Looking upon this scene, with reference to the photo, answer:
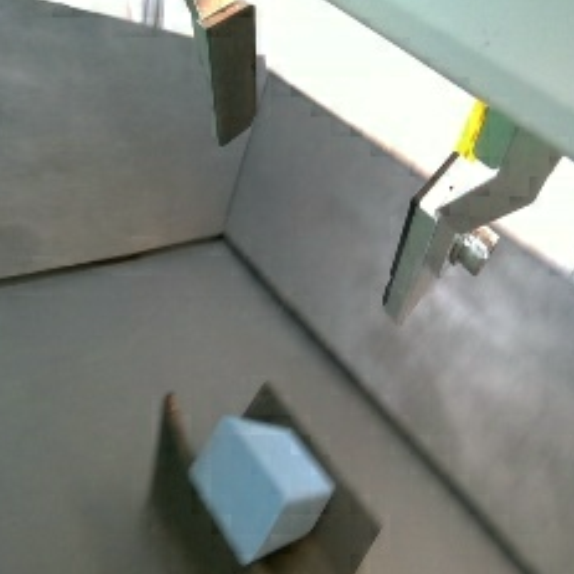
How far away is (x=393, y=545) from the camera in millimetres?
307

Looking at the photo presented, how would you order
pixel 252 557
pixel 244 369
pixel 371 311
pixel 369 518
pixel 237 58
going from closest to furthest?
pixel 237 58 → pixel 252 557 → pixel 369 518 → pixel 244 369 → pixel 371 311

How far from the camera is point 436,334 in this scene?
406 millimetres

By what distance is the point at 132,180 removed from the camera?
0.435 meters

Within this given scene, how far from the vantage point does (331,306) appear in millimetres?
445

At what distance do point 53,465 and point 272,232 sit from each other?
31.2 centimetres

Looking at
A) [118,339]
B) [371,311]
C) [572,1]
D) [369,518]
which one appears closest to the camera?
[572,1]

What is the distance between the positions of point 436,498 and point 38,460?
0.321 metres

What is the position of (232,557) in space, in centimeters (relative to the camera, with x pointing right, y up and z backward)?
(-2.9, -10.8, -20.7)

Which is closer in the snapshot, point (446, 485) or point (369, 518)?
point (369, 518)

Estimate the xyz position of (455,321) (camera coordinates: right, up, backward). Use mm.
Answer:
(176, -27, -406)

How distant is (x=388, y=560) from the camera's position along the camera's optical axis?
0.296 meters

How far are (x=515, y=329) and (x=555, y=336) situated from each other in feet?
0.113

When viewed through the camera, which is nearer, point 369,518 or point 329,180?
point 369,518

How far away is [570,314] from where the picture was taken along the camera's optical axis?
0.382 metres

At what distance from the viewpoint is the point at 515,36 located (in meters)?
0.061

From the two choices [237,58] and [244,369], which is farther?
[244,369]

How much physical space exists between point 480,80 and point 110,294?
15.10 inches

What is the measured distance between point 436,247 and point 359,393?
323mm

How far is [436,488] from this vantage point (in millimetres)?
360

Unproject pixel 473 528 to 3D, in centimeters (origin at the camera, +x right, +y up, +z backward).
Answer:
(16.4, -16.0, -34.5)

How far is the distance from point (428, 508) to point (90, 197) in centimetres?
39.7

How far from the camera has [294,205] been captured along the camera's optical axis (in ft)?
1.659
